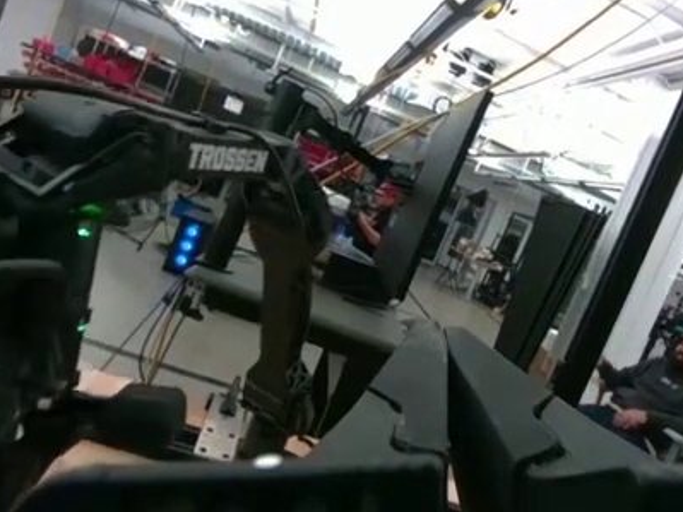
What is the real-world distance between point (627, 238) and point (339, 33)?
462.9 cm

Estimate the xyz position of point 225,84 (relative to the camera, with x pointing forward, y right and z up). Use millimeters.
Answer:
(4955, -999, 1497)

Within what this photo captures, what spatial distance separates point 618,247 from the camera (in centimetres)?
70.5

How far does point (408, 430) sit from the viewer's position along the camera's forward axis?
6.5 centimetres

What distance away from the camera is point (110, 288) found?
354.1 cm

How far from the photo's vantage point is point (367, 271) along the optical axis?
52.32 inches

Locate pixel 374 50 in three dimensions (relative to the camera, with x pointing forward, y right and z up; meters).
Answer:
(4.944, 0.303, 1.841)

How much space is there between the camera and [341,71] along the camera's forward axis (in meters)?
4.975

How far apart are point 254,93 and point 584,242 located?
3.067 m

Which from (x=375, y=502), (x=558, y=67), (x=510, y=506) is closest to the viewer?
(x=375, y=502)

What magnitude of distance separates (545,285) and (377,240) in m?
3.095

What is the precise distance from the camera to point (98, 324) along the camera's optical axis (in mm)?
3015

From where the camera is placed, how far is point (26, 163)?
32.0 cm

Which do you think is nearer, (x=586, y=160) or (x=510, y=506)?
(x=510, y=506)

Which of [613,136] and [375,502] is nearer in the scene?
[375,502]

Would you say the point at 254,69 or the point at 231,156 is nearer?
the point at 231,156

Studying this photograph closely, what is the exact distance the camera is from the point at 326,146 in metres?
1.373

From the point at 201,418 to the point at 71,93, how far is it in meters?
0.579

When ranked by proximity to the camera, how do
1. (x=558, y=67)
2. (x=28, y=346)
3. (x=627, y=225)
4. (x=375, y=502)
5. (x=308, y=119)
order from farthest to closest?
(x=558, y=67), (x=308, y=119), (x=627, y=225), (x=28, y=346), (x=375, y=502)

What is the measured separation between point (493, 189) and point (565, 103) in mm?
940

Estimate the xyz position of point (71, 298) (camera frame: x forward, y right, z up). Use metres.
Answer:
(0.342, -0.157, -0.025)

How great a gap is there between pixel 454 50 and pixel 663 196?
438.0 centimetres

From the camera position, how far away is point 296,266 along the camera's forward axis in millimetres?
584
